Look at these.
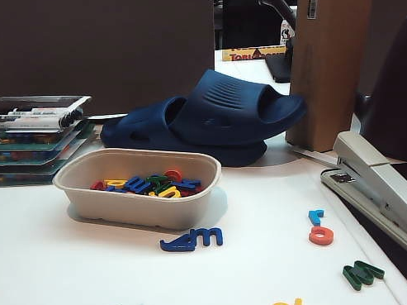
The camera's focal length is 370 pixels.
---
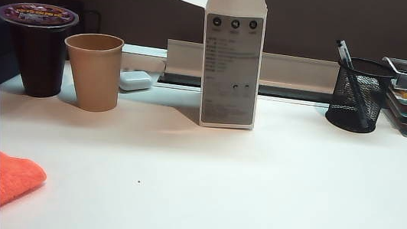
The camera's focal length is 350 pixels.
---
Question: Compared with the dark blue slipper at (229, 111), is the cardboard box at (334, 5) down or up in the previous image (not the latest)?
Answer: up

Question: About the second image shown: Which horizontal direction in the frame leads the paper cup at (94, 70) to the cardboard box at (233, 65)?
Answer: right

